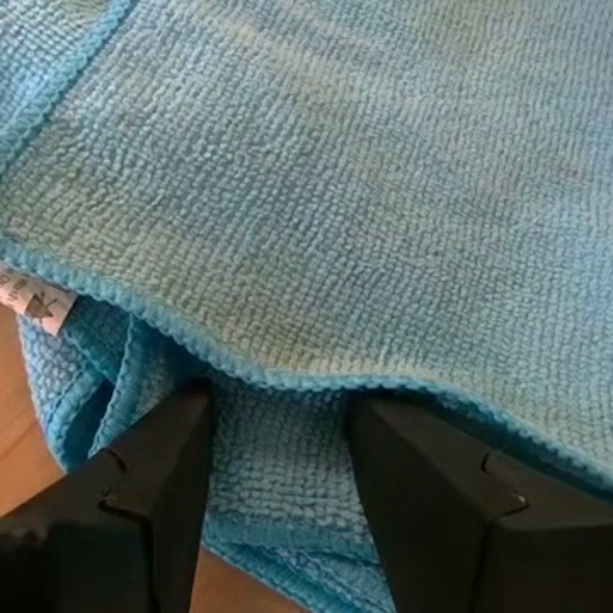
> Stitching this image onto the left end of a panorama, would the small white tag seen at (33, 297) sit nearer the stitch line than the far edge?
no
> Which side, right or left, should the arm veer to deliberately nudge the small white tag seen at (33, 297)?
left
